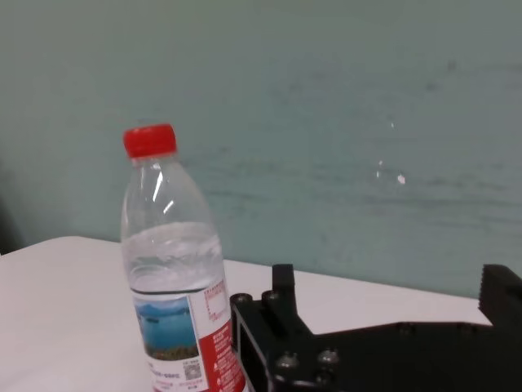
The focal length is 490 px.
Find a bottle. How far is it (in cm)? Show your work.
Position in the image: (171, 247)
Edges: (126, 271), (220, 254)
Size in pixels = √((220 − 126)² + (271 − 254)²) = 96 px
Physical size ≈ 6.1 cm
Depth = focal length × physical size ÷ size in pixels = 490 × 6.1 ÷ 96 = 31.1 cm
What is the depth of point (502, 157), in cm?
45.2
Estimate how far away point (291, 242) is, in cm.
63.7
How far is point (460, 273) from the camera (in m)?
0.508
